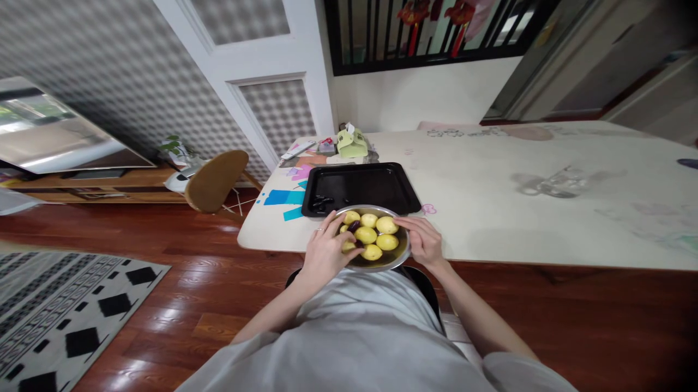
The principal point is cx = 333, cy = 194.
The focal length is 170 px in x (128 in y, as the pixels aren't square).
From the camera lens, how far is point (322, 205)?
1.709ft

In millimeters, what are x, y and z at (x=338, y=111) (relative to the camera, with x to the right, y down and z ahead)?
(33, -800, 1236)

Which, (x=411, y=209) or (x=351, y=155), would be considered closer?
(x=411, y=209)

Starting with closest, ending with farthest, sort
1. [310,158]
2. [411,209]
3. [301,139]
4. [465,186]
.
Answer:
[411,209] → [465,186] → [310,158] → [301,139]

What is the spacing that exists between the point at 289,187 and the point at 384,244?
40.9cm

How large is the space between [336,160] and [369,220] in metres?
0.430

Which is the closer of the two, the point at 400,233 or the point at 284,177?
the point at 400,233

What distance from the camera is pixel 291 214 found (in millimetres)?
513

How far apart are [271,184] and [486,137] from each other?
0.936 m

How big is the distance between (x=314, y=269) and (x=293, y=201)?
0.337 metres

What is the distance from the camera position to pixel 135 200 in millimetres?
1712

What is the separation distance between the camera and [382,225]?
380 millimetres

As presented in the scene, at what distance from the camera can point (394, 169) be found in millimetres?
596

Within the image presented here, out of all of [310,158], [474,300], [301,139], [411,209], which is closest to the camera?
[474,300]

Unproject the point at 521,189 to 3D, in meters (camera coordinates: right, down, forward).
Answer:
(0.552, -0.021, 0.502)

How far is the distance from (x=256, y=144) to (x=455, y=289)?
1442 mm

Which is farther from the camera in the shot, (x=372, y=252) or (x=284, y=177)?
(x=284, y=177)

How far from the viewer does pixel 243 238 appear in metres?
0.477

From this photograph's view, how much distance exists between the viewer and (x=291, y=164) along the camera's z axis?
29.49 inches

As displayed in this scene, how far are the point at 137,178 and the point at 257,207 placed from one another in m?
1.738

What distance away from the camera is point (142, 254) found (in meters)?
1.343

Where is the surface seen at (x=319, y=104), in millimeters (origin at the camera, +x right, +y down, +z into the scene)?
(-79, -649, 923)

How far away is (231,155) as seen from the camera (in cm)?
79.9
